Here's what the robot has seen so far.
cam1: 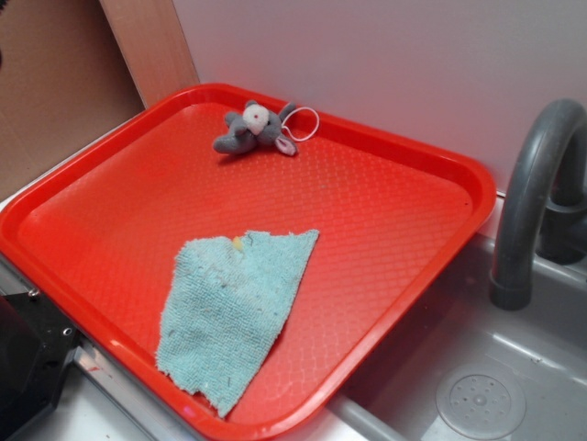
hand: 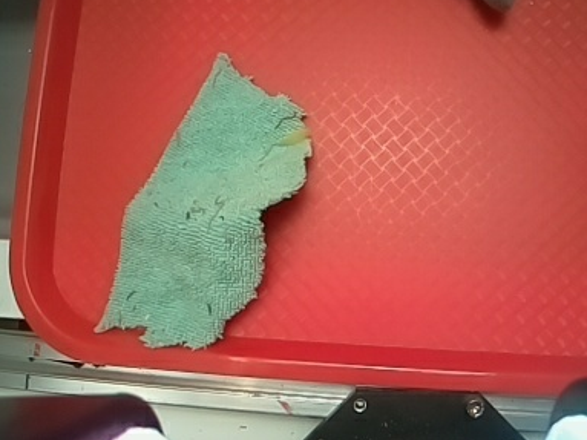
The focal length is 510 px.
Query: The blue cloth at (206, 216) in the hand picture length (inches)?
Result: approximately 5.9 inches
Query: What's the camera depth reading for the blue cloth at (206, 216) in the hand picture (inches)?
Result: approximately 9.5 inches
